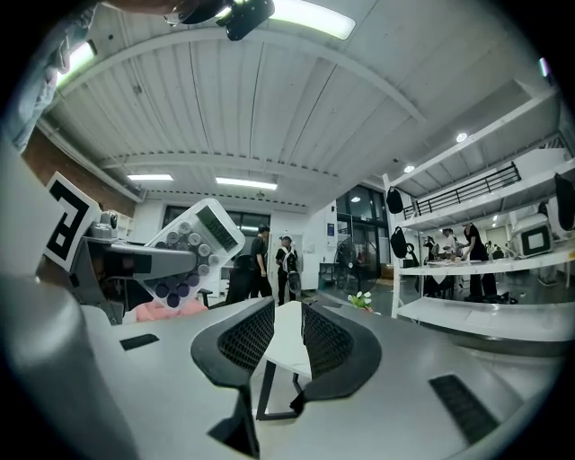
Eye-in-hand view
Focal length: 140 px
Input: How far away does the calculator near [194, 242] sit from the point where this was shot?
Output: It's about 0.15 m away.
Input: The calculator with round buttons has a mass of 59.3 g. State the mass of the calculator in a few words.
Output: 59.3 g
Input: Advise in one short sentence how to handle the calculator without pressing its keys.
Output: Grip it by its side edges, keeping clear of the buttons.
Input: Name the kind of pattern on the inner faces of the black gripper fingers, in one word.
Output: Mesh
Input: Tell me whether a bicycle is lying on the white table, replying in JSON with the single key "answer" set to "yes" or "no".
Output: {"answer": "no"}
